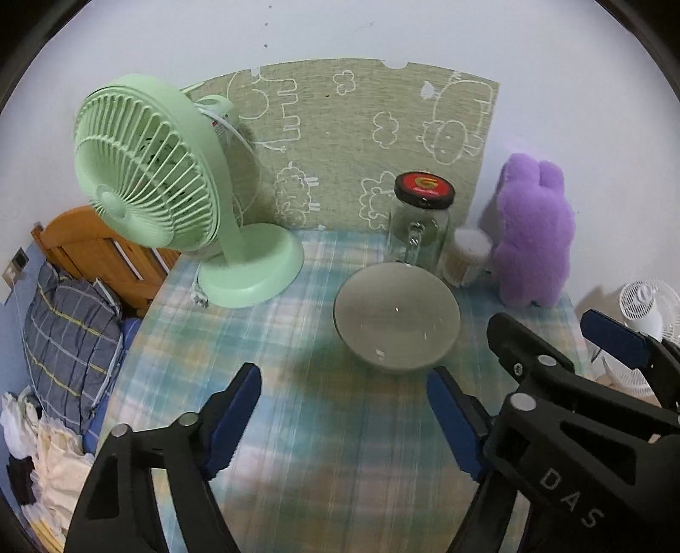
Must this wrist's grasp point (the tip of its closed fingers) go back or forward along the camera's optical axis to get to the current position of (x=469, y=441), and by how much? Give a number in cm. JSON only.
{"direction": "back", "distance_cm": 6.4}

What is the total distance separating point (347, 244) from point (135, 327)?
76.1 cm

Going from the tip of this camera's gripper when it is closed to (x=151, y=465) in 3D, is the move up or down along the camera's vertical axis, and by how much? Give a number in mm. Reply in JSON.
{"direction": "down", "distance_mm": 24}

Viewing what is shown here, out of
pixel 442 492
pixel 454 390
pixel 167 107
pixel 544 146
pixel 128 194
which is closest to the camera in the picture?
pixel 454 390

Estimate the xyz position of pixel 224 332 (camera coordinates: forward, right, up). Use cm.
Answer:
(31.7, -15.6, -4.7)

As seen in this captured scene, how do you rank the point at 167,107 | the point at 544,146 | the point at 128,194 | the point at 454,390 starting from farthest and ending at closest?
the point at 544,146 → the point at 128,194 → the point at 167,107 → the point at 454,390

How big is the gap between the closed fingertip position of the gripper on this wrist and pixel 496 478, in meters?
0.092

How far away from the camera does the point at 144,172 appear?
0.437 ft

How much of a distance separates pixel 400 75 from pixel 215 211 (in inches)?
10.72

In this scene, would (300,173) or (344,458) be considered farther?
(300,173)

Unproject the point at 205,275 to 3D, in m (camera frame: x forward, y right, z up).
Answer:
(0.356, -0.209, 0.032)

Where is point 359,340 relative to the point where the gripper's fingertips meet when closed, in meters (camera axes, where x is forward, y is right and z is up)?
(0.122, 0.017, -0.007)

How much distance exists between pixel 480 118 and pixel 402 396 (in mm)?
366

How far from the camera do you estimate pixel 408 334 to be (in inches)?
10.96

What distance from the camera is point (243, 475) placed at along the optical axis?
0.209 meters

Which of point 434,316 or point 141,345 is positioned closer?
point 434,316

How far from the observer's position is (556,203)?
250 mm

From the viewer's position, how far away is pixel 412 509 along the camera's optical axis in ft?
0.611

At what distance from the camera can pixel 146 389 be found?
260 mm

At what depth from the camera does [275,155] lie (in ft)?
1.124

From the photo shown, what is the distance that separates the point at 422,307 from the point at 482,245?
127 mm

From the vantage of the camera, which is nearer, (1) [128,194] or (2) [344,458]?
(1) [128,194]

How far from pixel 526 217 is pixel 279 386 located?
1.219ft

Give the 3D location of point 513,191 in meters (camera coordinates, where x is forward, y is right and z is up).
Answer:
(0.276, 0.229, 0.142)

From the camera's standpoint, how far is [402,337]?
0.276 m

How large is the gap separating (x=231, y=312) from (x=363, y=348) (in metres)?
0.201

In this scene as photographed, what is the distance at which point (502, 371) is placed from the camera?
0.270 meters
